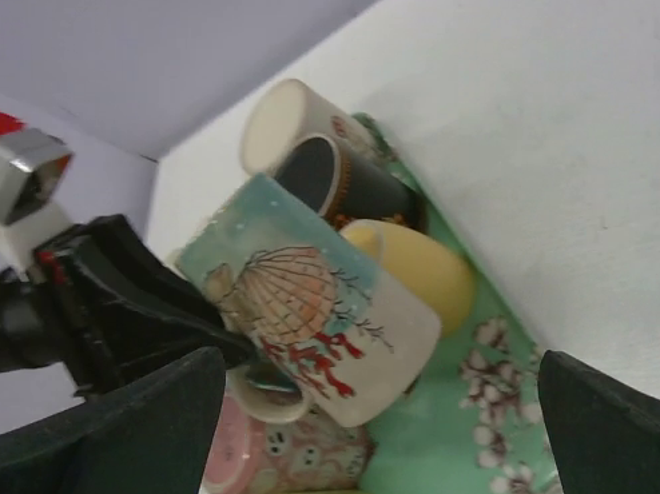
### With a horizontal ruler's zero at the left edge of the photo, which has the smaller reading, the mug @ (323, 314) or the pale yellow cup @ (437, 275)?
the mug

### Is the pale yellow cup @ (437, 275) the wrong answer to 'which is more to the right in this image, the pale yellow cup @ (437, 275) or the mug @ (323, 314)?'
no

